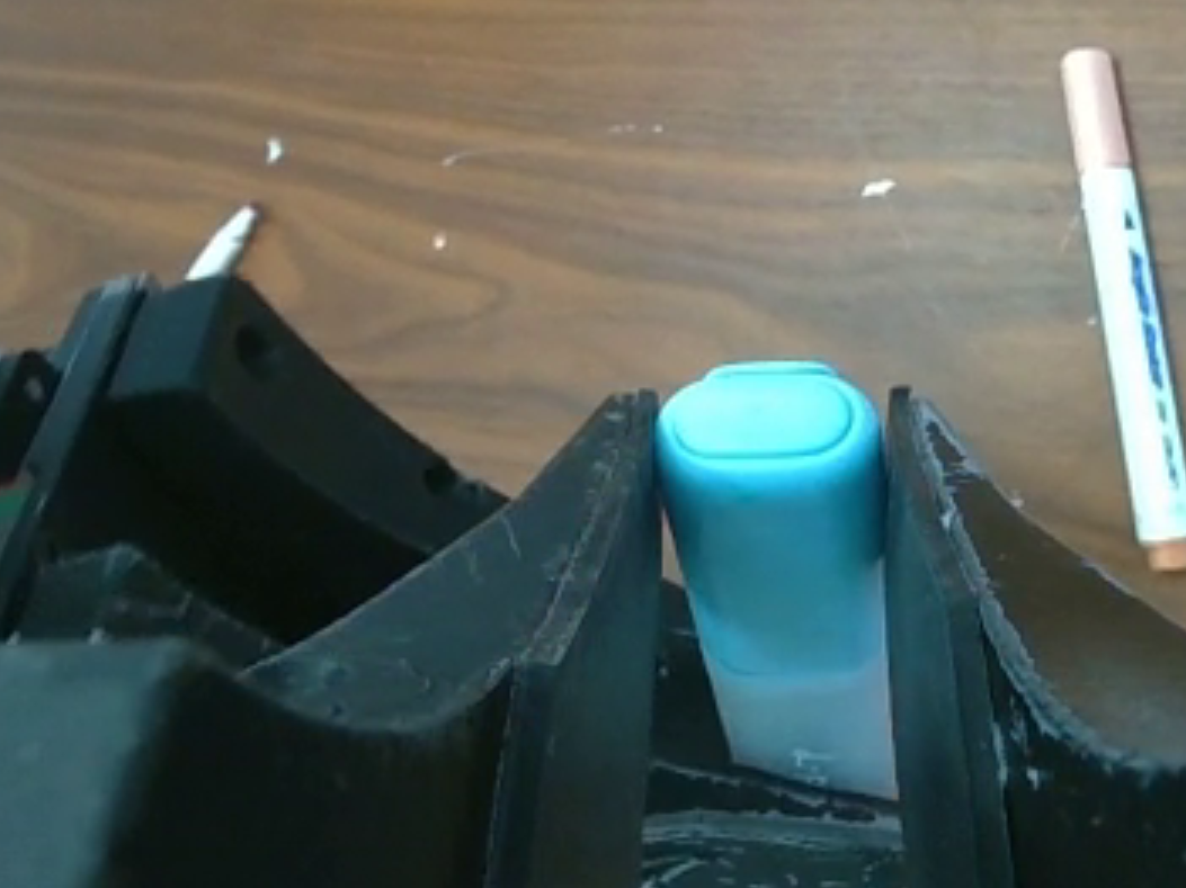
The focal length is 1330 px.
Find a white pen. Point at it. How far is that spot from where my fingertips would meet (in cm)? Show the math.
Where the fingertips would meet: at (771, 434), depth ≈ 14.9 cm
White pen: at (1167, 521), depth ≈ 29.3 cm
Forward = object depth - fingertip depth = 29.3 - 14.9 = 14.4 cm
Right of the fingertips ≈ 8.6 cm
Down from the fingertips ≈ 3.7 cm
Straight-line distance = √(forward² + right² + down²) = √(14.4² + 8.6² + 3.7²) = 17.2 cm
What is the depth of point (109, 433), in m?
0.15
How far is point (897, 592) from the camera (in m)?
0.12
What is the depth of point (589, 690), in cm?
8.4
